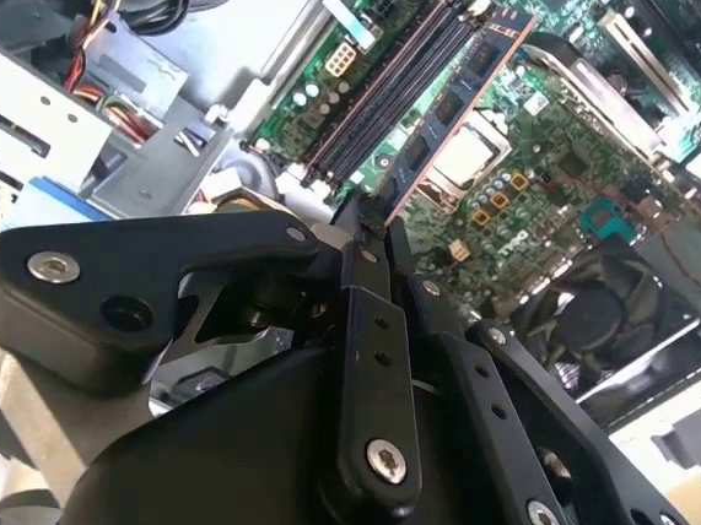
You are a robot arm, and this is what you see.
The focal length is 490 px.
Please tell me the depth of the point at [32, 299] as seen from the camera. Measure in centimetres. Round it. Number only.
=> 6
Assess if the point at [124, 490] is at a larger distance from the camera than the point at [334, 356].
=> No
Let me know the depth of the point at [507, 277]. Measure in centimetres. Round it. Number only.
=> 39
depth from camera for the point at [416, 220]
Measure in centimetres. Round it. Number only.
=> 36
